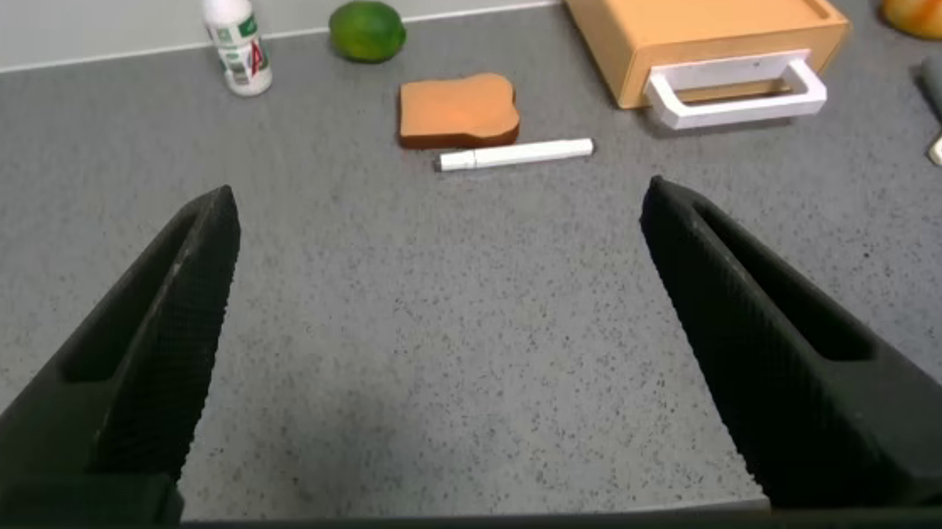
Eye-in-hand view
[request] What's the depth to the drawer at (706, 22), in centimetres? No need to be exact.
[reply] 51 centimetres
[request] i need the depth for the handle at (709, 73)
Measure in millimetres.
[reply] 508 millimetres
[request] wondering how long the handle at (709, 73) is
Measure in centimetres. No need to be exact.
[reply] 15 centimetres
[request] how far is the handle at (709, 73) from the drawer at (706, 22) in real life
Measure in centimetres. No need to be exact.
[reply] 5 centimetres
